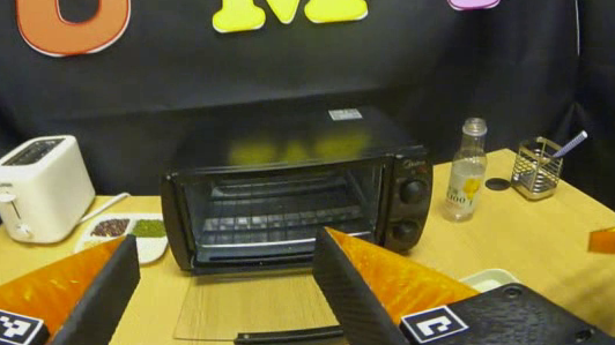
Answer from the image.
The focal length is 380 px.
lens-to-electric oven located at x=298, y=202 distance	59.5 centimeters
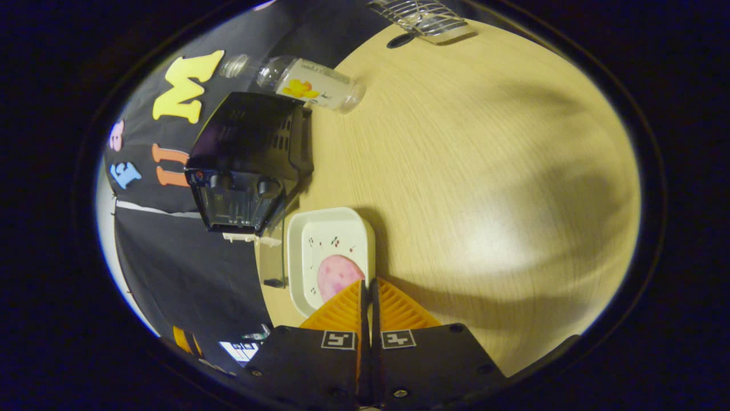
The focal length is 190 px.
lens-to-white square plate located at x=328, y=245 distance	19.3 centimeters
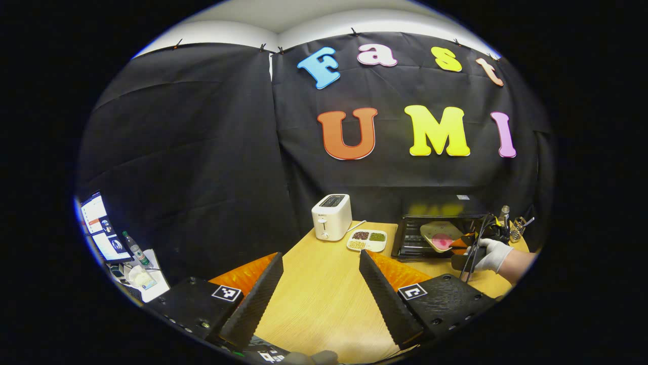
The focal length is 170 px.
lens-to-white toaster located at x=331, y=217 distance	59.8 centimeters
